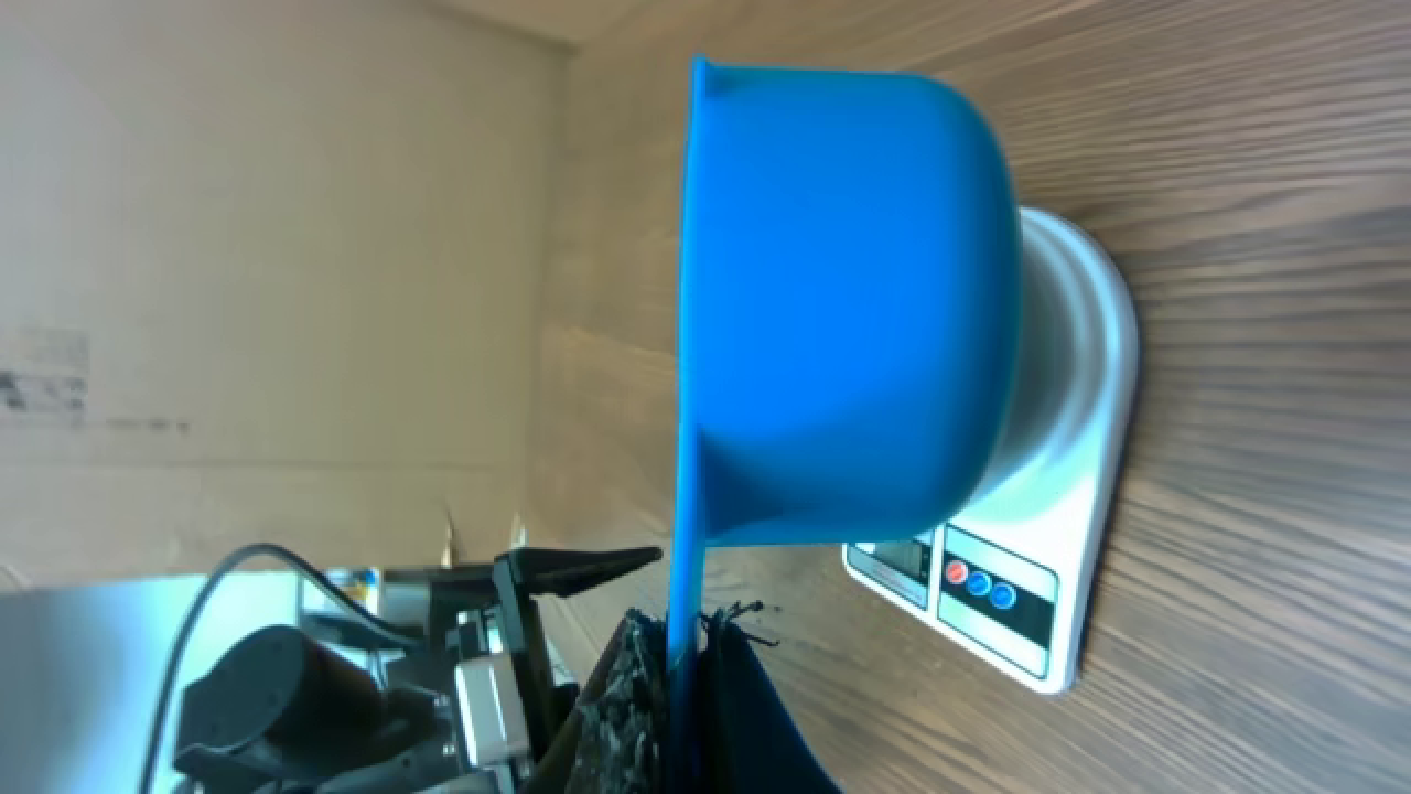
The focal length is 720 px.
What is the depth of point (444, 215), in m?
0.972
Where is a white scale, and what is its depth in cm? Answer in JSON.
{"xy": [993, 574], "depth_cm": 34.6}
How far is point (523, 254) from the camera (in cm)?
104.0
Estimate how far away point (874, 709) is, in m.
0.440
